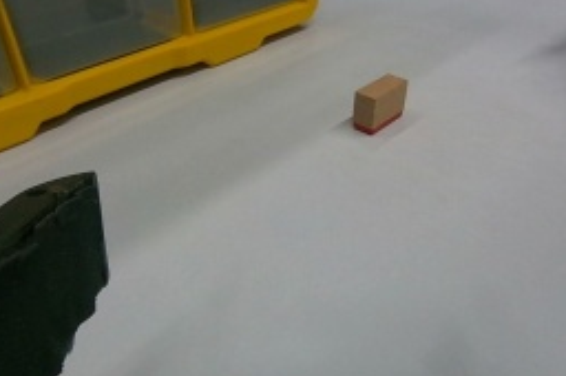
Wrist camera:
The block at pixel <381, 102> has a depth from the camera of 28.2 centimetres.
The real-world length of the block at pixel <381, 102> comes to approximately 4.0 centimetres.
